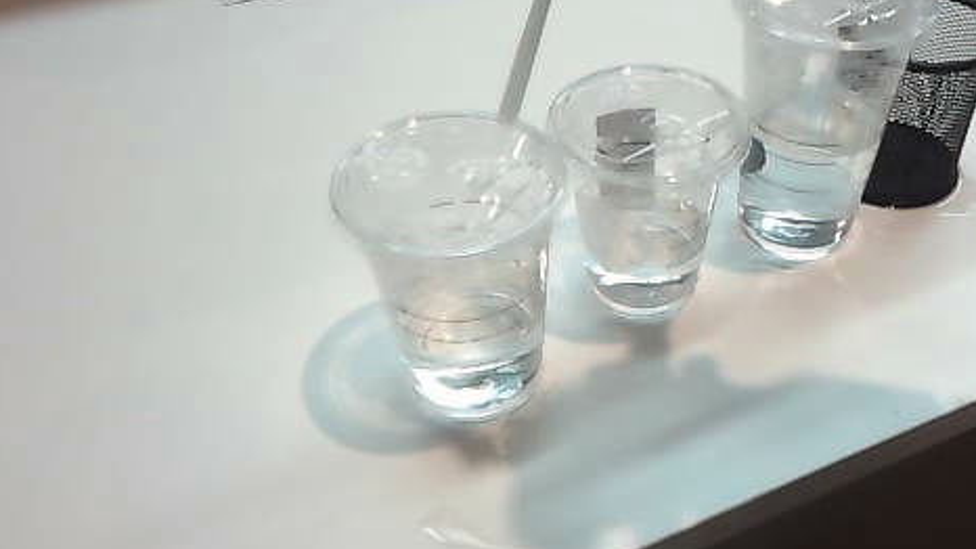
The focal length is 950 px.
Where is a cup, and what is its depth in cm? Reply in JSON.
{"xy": [445, 195], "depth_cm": 38.4}
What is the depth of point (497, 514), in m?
0.415
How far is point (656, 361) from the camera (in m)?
0.478
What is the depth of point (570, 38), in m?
0.700
